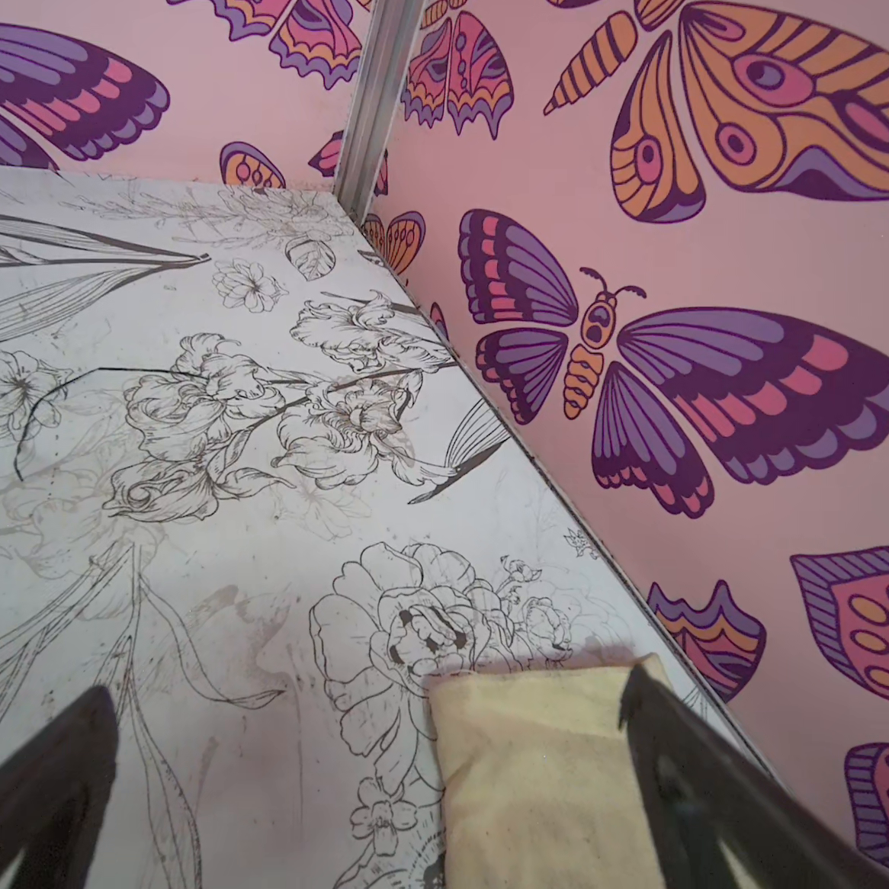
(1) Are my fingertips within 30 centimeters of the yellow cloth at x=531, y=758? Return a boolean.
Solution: true
